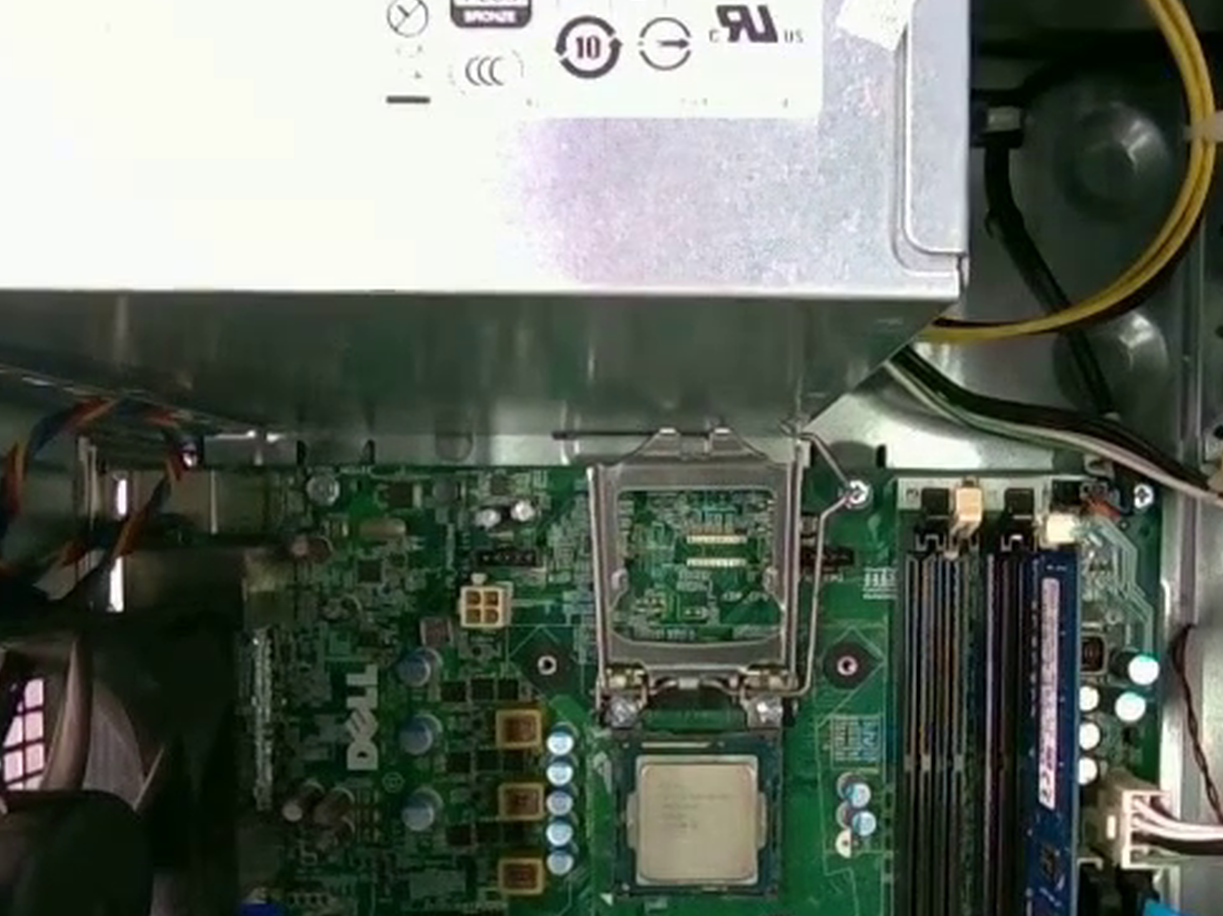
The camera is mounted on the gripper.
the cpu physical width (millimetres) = 33
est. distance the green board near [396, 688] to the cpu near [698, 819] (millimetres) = 83
